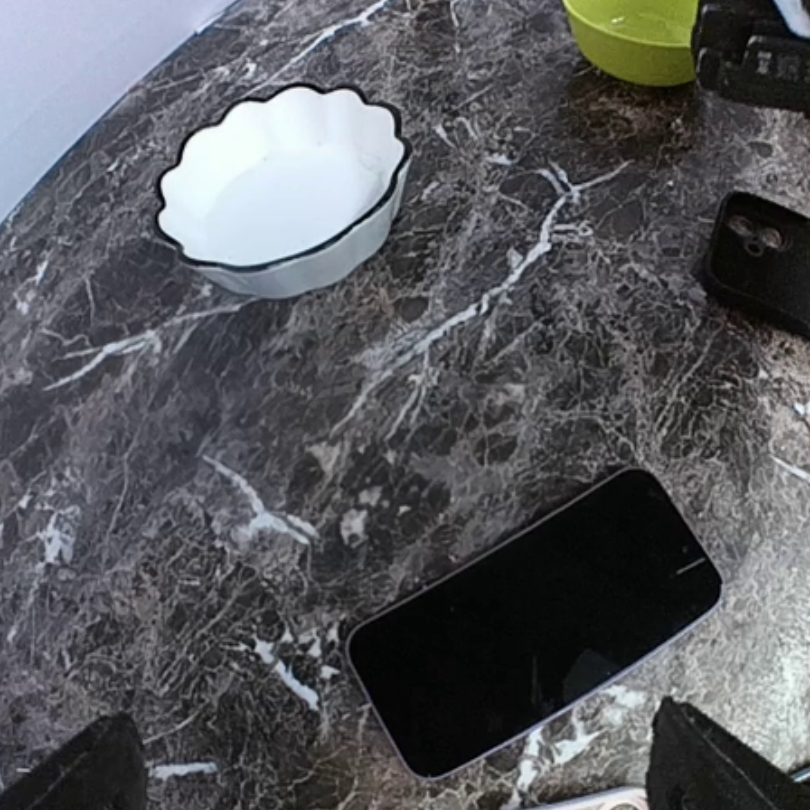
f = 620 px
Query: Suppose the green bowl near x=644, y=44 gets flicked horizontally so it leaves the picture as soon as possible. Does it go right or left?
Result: Right
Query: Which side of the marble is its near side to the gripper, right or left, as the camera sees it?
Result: Right
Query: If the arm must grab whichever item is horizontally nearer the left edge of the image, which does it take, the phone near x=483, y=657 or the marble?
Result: The marble
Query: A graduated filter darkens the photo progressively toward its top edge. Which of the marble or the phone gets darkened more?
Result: The marble
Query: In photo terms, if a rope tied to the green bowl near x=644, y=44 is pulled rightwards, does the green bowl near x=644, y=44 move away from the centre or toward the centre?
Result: Away from the centre
